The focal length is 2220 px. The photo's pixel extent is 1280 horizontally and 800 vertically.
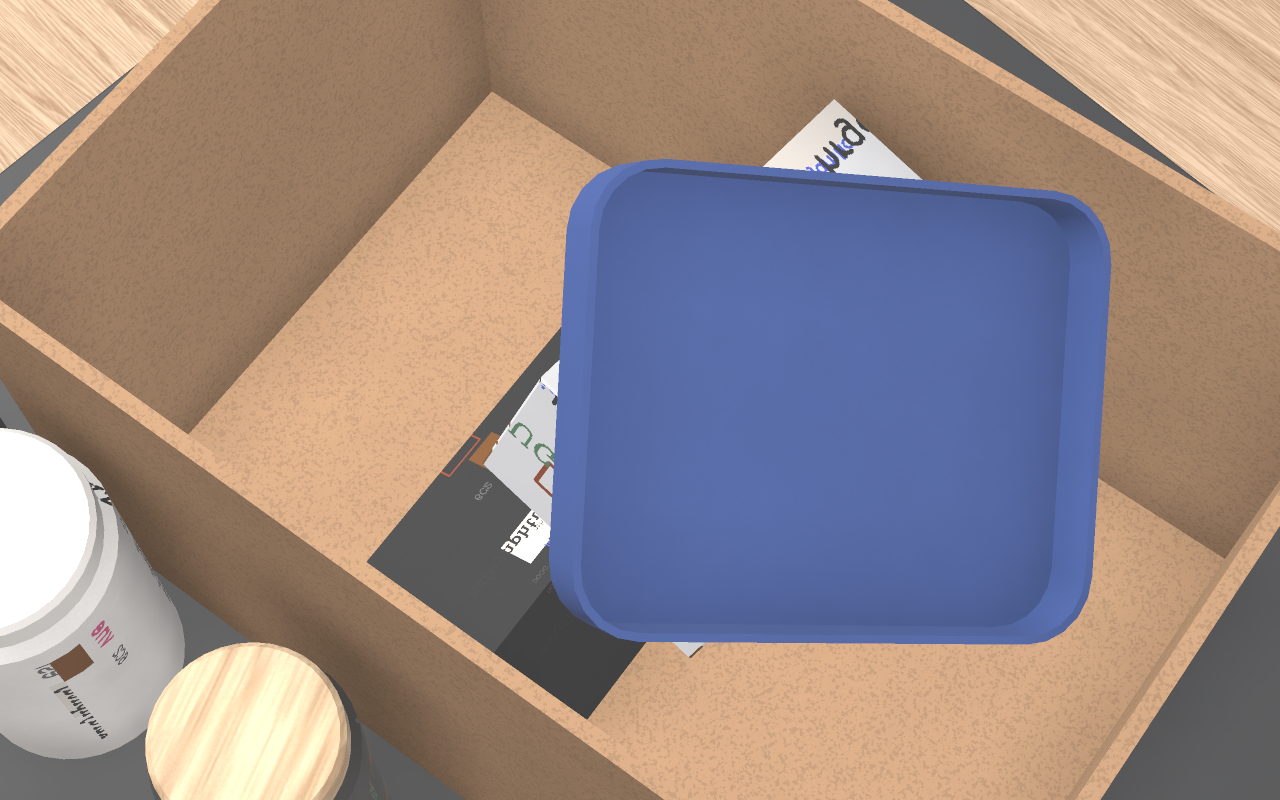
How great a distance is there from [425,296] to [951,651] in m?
0.26

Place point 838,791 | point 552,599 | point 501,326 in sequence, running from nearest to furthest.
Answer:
1. point 552,599
2. point 838,791
3. point 501,326

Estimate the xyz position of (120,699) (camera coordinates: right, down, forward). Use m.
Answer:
(-0.190, 0.110, 0.812)

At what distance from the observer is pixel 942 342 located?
27.47 inches

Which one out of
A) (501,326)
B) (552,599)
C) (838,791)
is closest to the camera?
(552,599)

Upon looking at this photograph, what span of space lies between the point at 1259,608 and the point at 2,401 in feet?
1.69

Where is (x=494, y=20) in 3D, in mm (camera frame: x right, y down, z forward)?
(-60, -157, 914)

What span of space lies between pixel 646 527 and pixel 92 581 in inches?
7.97

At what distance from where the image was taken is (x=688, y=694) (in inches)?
33.84

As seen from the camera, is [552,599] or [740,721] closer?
[552,599]

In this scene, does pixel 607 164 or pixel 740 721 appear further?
pixel 607 164

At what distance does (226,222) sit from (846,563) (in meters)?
0.28

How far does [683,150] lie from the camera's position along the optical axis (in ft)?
2.95

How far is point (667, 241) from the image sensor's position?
66.7 centimetres

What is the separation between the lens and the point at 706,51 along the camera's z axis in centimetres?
82.3

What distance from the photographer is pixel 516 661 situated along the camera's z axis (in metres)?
0.78

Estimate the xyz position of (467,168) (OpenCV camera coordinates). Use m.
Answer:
(-0.074, -0.100, 0.955)

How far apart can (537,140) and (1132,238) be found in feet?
1.01

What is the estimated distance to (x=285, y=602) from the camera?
0.76 m

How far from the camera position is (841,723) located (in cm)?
85.5

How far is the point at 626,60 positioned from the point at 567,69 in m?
0.05

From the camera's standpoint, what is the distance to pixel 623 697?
0.86m
